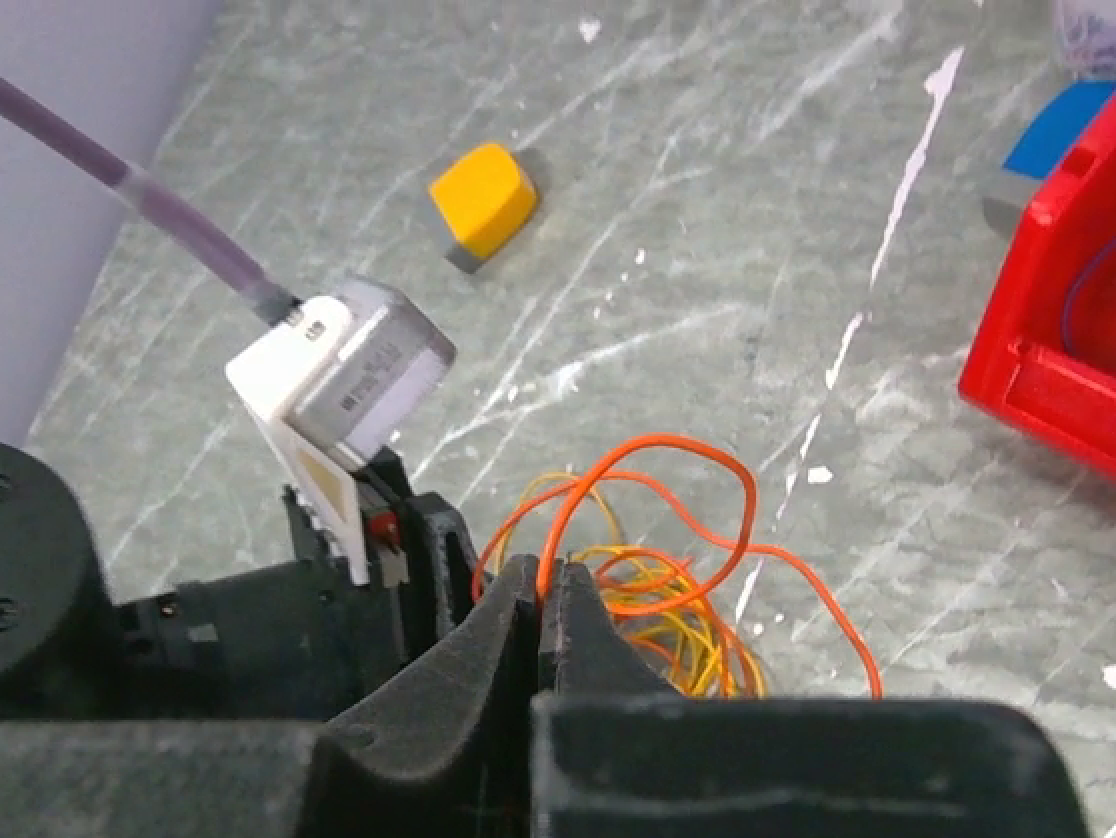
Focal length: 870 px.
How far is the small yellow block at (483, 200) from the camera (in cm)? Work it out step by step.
Real size ≈ 4.4 cm
Endpoints: (449, 230), (521, 167)
Apparent size = √((521 - 449)² + (230 - 167)²) = 96 px
Distance = focal length · real size / apparent size = 870 · 4.4 / 96 = 39.9 cm
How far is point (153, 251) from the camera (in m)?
0.560
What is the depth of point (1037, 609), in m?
0.274
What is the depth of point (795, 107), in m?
0.361
